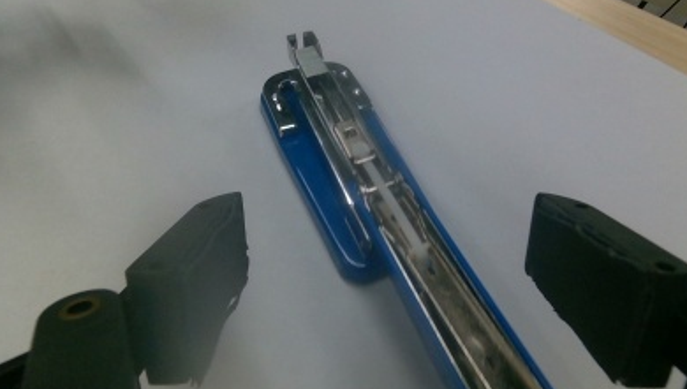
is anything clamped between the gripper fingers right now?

No, the fingers are open and not clamped on anything.

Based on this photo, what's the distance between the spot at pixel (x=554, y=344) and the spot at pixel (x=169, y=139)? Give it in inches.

8.3

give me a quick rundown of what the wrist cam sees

A blue and silver stapler lies on a white surface, running from the upper middle down to the bottom edge. Dark gripper fingers show on the left and right, open on either side of it. A strip of light wood-colored material is visible in the top right corner.

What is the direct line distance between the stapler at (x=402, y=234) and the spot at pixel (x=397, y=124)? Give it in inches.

3.9

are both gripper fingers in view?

Yes, one on each side.

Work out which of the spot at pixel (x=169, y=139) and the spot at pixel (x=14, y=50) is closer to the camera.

spot at pixel (x=169, y=139)

